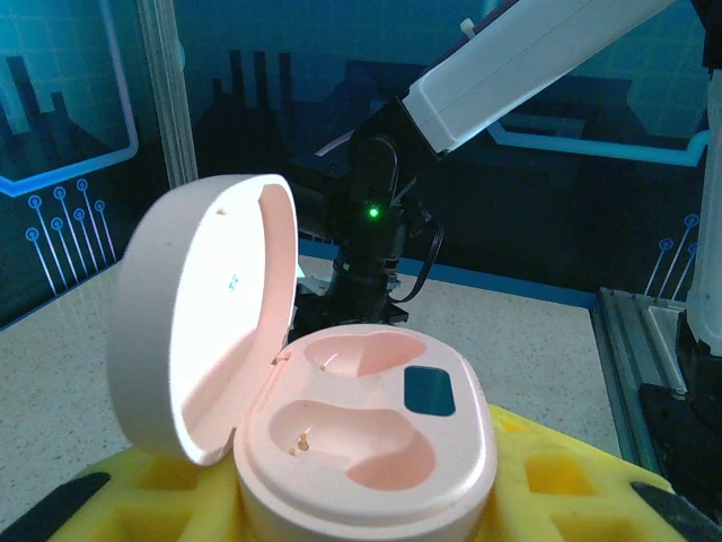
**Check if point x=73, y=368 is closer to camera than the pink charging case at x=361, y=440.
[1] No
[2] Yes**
1

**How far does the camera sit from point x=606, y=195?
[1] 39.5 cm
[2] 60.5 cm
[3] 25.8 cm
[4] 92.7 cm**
2

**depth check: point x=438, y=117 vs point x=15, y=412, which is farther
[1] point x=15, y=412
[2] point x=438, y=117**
1

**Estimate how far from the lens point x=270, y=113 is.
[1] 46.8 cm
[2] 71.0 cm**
2

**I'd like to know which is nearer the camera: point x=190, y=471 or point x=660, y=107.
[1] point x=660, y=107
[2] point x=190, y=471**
2

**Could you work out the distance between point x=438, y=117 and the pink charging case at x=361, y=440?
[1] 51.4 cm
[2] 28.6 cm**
2

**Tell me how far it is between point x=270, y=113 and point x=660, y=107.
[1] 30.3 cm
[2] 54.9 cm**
2

